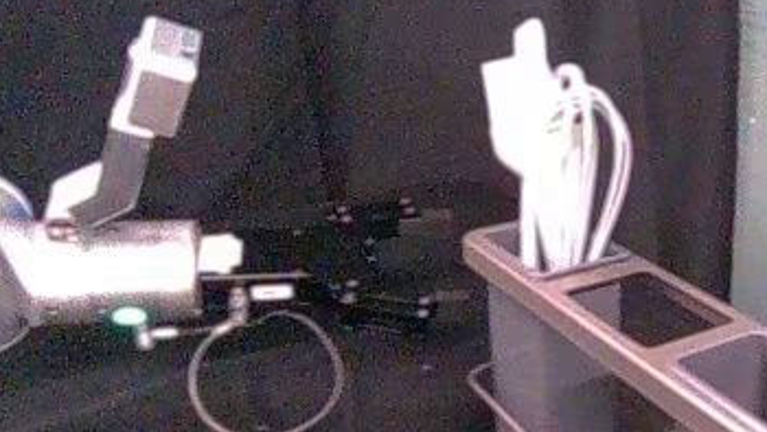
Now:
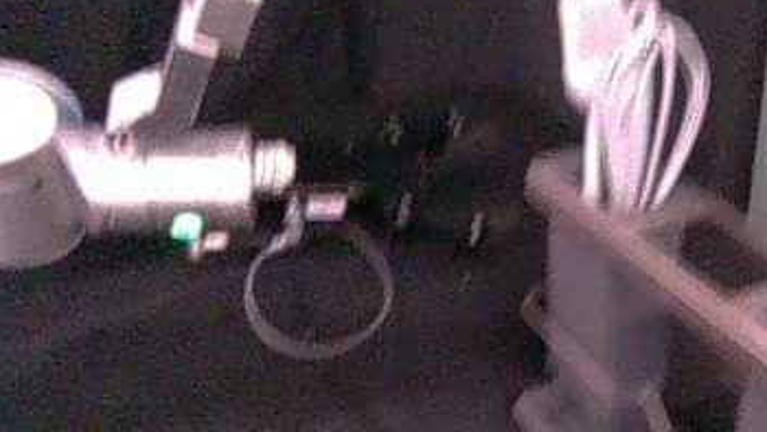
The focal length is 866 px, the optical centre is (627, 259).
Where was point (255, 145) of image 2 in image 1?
[200, 234]
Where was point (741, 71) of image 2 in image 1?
[714, 160]
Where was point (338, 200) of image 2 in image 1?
[284, 287]
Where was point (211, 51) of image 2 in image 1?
[146, 135]
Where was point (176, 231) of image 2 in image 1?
[119, 322]
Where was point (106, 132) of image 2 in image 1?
[45, 223]
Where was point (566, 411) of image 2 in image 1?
out of view
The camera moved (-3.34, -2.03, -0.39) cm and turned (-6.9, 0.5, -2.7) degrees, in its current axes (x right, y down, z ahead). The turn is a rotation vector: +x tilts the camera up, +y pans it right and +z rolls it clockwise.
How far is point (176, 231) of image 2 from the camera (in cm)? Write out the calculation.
Same point in image 1: (119, 322)
Lens distortion: small
Without the rotation = (119, 322) rotated by (6.9, -0.5, 2.7) degrees = (109, 193)
Shift in x = 109 - 176 = -67 px
Pixels from centre = 109 - 627 = -518 px
Depth = (focal length * move right - pixels from centre * move ahead) / shift = (866 * (-3.34) - (-518) * (-0.39)) / (-67) = (-2892.44 - 202.02) / (-67) = -3094.46 / (-67) = 46.2 cm
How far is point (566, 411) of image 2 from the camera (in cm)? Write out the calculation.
Same point in image 1: out of view, so can't triangulate
Depth by eye ≈ 50.2 cm
